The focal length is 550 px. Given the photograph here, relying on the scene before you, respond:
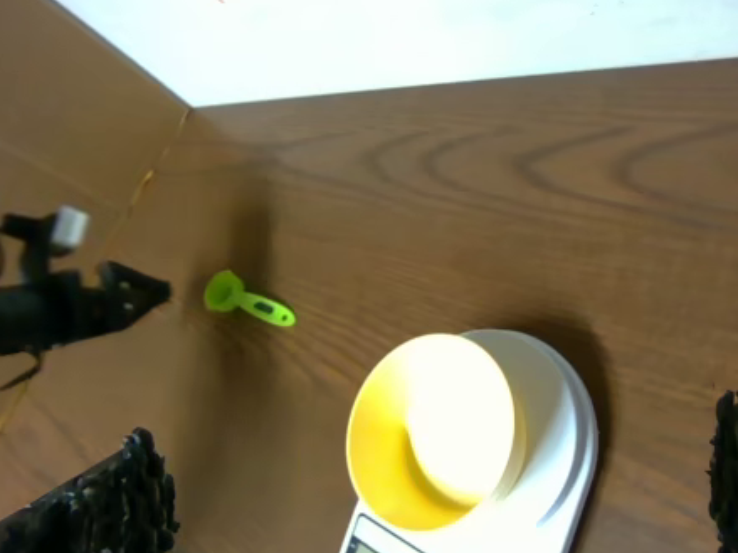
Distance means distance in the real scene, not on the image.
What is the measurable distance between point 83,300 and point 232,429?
0.606 feet

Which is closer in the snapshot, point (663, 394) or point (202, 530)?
point (663, 394)

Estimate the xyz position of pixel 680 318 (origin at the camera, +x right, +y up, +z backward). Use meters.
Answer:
(0.205, -0.028, -0.340)

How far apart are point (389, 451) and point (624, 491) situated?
0.151 m

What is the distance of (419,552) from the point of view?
36.1cm

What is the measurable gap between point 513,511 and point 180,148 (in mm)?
826

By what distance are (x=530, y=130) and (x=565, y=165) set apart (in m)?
0.060

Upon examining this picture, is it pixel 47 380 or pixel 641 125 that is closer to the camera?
pixel 641 125

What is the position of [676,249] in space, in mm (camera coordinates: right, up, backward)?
(215, 19, -359)

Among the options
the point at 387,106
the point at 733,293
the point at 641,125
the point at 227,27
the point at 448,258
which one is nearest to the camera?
the point at 733,293

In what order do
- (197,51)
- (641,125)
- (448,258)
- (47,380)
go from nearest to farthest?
(641,125) < (448,258) < (197,51) < (47,380)

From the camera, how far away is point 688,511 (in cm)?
29.3

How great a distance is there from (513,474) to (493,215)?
23.8 cm

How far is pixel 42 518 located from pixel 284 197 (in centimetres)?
62.9

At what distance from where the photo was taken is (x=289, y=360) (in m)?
0.554

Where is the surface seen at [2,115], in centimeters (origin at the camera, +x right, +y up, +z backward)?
(-51.5, 22.9, -82.1)

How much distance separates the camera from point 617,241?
0.389 m

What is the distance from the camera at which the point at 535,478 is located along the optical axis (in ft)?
1.042

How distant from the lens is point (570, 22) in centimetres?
44.0

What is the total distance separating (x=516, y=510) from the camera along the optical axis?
1.040 ft

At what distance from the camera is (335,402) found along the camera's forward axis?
494 millimetres

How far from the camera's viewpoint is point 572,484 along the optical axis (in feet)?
1.028

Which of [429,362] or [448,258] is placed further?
[448,258]
